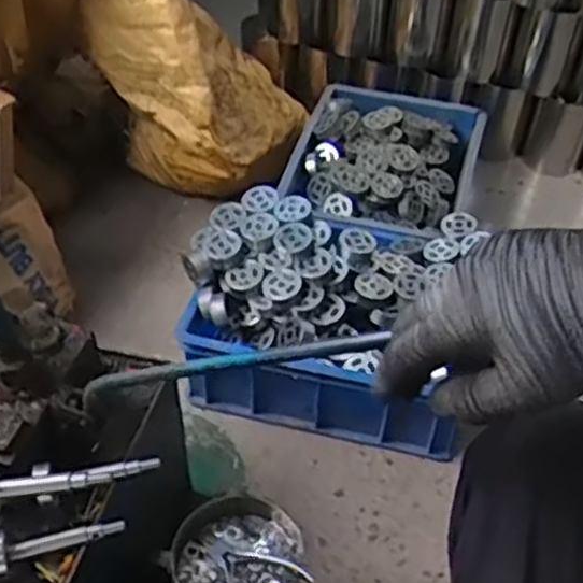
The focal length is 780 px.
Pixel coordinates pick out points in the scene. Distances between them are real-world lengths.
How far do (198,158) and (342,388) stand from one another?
1.679ft

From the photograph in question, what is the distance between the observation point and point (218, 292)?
3.559 feet

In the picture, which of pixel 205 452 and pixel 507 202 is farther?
pixel 507 202

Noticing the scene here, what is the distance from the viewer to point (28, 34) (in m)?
1.235

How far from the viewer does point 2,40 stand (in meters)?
1.191

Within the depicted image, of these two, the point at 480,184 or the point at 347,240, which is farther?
the point at 480,184

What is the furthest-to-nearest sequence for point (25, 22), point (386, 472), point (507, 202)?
point (507, 202) > point (25, 22) > point (386, 472)

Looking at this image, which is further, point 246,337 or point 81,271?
point 81,271

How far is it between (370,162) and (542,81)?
0.566 m

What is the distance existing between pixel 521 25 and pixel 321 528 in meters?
0.993

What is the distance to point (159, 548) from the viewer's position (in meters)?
0.867

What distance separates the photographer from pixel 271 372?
107.1 cm

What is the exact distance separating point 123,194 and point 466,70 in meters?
0.711

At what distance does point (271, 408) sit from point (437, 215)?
44.1 cm

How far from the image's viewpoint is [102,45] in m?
1.268

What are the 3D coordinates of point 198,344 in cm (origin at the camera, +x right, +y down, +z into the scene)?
(-12.5, 7.2, 106.1)

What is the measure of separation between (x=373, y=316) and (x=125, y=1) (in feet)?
1.943

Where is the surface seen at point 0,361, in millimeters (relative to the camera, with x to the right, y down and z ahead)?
(-249, 61, 679)

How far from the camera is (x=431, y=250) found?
3.790 ft

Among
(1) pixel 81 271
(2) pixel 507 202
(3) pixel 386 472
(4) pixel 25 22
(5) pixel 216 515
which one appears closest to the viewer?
(5) pixel 216 515

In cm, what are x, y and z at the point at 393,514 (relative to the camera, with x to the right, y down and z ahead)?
(13.7, 30.1, 103.6)

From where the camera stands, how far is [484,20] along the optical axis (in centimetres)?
148.6

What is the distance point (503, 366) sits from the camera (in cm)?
36.7
